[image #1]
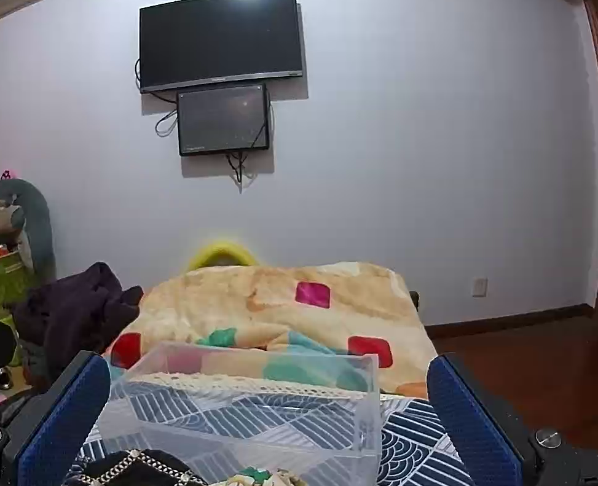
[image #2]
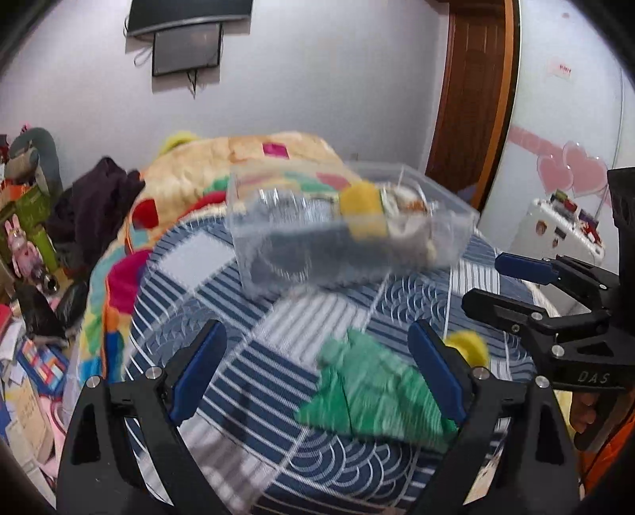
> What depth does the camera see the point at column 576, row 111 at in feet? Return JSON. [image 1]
{"estimate_ft": 5.3}
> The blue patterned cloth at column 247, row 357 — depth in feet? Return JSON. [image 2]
{"estimate_ft": 0.5}
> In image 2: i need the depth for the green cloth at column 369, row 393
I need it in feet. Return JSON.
{"estimate_ft": 0.4}
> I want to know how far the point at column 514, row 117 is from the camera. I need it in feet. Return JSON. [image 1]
{"estimate_ft": 5.3}
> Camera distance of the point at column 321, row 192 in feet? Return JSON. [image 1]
{"estimate_ft": 5.5}
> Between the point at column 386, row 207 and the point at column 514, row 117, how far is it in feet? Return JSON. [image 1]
{"estimate_ft": 2.8}
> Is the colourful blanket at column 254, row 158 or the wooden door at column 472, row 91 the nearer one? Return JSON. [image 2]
{"estimate": "colourful blanket"}
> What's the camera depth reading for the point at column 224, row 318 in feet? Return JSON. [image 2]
{"estimate_ft": 0.6}
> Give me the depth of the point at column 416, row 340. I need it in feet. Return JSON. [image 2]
{"estimate_ft": 0.3}
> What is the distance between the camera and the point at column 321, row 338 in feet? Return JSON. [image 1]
{"estimate_ft": 2.3}
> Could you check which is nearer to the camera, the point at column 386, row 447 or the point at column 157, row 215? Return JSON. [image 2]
{"estimate": "point at column 386, row 447"}
